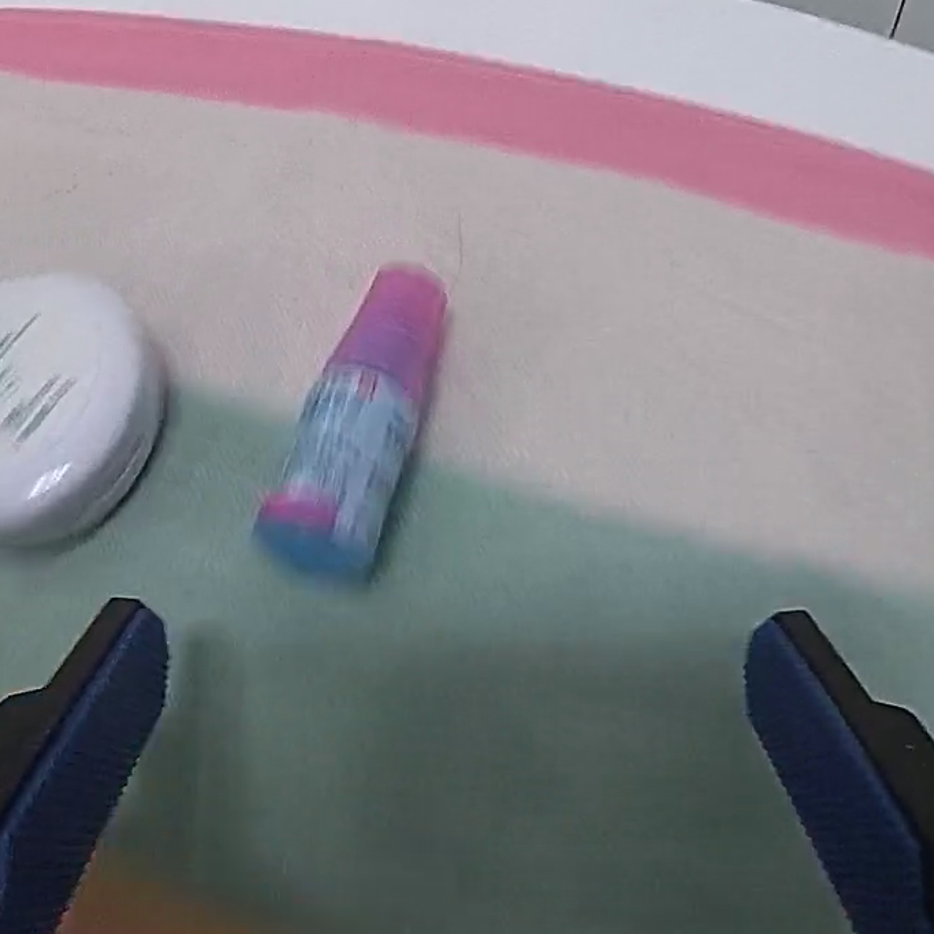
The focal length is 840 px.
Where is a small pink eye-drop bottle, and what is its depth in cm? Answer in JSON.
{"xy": [320, 521], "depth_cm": 12.6}
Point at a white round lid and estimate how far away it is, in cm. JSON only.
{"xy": [32, 410], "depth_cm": 13.8}
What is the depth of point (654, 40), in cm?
21.2
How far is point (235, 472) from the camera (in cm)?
14.9
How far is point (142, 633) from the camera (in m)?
0.107
